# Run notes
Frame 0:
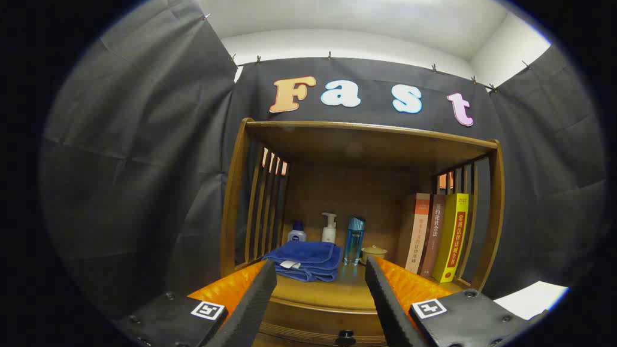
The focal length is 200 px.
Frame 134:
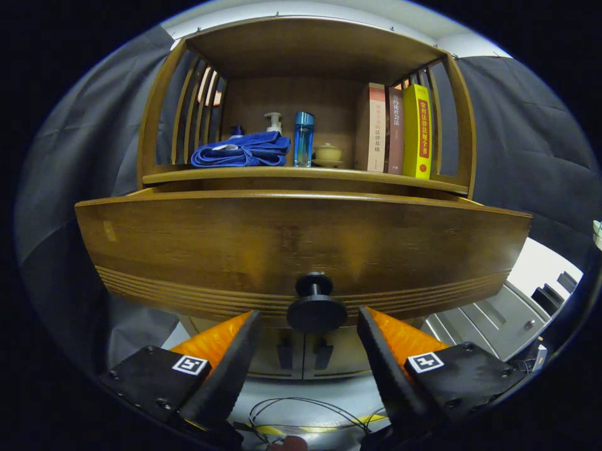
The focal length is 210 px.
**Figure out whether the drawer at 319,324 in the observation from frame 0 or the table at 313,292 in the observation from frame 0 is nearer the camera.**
The drawer

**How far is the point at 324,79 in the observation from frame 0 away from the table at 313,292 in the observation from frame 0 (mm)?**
1270 millimetres

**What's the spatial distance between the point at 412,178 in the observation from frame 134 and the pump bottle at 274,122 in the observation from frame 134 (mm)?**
439 millimetres

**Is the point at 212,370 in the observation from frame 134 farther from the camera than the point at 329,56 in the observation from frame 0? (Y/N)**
N

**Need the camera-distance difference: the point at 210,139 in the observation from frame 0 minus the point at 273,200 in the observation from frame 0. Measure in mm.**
385 millimetres

